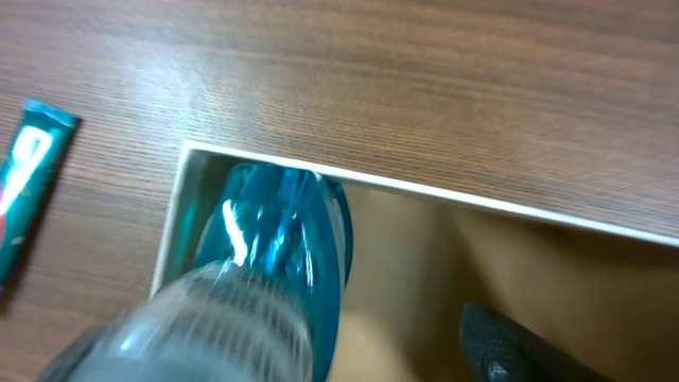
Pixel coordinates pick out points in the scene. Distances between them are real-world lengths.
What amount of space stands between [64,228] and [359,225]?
19.5 cm

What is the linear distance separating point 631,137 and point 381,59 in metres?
0.15

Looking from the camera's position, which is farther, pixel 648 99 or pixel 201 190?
pixel 648 99

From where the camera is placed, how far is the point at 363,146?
21.2 centimetres

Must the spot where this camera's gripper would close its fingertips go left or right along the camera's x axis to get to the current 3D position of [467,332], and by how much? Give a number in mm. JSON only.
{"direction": "right", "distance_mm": 36}

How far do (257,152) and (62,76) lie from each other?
0.14 meters

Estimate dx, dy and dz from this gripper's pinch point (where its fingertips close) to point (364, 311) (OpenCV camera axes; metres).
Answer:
(0.017, 0.039, 0.115)

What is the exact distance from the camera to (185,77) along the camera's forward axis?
0.22 meters

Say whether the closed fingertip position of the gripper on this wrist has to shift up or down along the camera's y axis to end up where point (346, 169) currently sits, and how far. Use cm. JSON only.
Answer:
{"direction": "up", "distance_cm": 4.8}

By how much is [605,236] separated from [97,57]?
33.8 centimetres

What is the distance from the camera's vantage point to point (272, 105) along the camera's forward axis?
217 mm

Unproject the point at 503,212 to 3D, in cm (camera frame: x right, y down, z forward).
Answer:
(10.0, 1.4, 20.5)

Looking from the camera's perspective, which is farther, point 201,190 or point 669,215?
point 669,215

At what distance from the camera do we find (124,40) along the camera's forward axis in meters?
0.23

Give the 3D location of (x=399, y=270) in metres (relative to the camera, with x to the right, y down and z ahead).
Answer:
(0.038, 0.049, 0.209)

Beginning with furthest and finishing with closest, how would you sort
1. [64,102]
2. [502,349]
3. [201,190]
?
[64,102] → [201,190] → [502,349]

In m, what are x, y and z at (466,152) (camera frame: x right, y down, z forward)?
(0.079, -0.023, 0.208)

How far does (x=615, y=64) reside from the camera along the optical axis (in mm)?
202

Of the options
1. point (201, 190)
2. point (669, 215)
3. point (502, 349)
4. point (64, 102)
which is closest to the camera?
point (502, 349)

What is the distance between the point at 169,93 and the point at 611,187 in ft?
0.91

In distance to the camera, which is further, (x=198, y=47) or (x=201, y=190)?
(x=198, y=47)

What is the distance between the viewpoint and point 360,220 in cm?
21.1

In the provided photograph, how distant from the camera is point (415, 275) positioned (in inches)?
8.18

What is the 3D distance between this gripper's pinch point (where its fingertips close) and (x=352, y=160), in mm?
129

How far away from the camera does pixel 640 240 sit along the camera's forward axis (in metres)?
0.20

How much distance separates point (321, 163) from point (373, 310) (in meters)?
0.10

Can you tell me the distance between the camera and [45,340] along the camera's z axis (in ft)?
0.74
